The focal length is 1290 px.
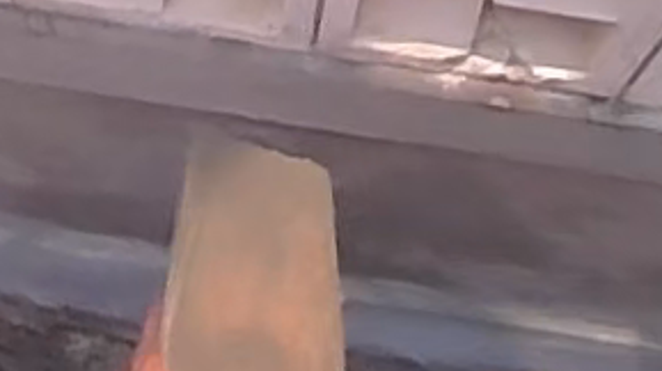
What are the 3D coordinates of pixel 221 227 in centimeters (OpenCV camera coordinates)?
(-5.1, 2.0, 60.0)

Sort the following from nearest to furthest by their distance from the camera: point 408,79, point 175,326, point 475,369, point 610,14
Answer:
1. point 175,326
2. point 610,14
3. point 408,79
4. point 475,369

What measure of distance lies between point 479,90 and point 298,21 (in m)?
0.129

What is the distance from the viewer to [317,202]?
0.654 metres

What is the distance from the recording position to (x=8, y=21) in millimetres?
837

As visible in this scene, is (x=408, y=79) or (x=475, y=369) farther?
(x=475, y=369)

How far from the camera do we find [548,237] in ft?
3.784

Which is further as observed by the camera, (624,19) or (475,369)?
(475,369)

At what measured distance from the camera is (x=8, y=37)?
2.785 ft

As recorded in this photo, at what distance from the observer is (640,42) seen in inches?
30.40

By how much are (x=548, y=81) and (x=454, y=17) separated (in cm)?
8.0

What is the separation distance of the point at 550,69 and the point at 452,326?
0.655m

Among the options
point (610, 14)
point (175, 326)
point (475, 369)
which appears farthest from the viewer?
point (475, 369)

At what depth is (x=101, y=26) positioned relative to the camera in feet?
2.760

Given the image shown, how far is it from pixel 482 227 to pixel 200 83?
1.191 ft

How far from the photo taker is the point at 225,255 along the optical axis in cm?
59.0

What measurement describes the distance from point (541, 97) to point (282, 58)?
6.67 inches

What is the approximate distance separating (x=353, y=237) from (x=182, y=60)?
0.372m

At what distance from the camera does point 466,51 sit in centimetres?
82.1

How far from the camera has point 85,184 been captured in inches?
46.69

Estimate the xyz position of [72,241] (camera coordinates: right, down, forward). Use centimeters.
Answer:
(-27.1, 5.9, 133.7)

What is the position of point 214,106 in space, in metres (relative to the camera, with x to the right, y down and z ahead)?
(-0.083, -0.056, 0.908)
